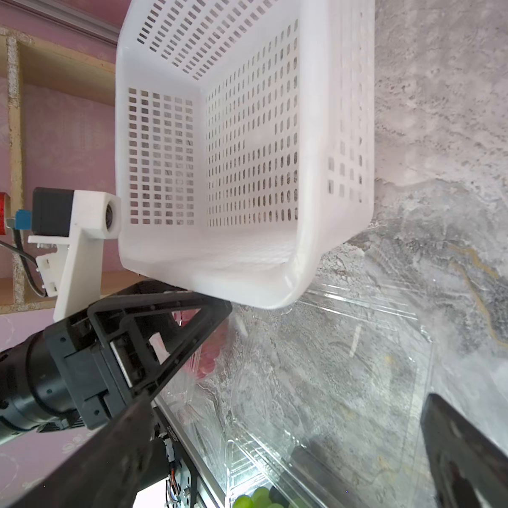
The side-to-side move that centers the gripper on the white basket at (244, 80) is 4.6 centimetres left.
Relative to where the jaws point in the wrist view, the white basket is 10.3 centimetres up.
The gripper's remaining advance to be level with the white basket is 30.7 centimetres.
